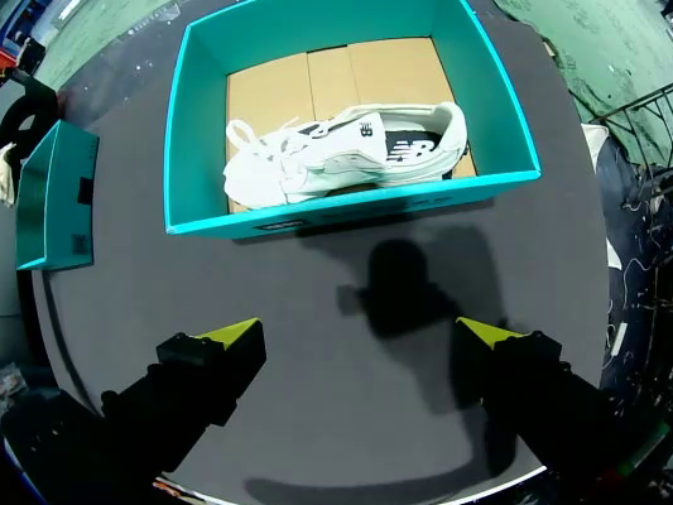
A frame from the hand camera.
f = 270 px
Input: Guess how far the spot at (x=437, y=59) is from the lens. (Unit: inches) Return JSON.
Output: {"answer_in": 12.6}
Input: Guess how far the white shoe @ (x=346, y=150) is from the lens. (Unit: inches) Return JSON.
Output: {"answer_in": 8.9}
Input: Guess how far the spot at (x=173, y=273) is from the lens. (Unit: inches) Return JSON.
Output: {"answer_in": 15.0}
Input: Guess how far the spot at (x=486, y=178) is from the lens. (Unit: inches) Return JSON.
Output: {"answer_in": 7.6}
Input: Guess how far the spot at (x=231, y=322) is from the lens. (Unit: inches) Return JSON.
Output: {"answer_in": 14.5}
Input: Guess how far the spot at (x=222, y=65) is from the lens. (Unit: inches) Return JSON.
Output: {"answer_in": 13.0}
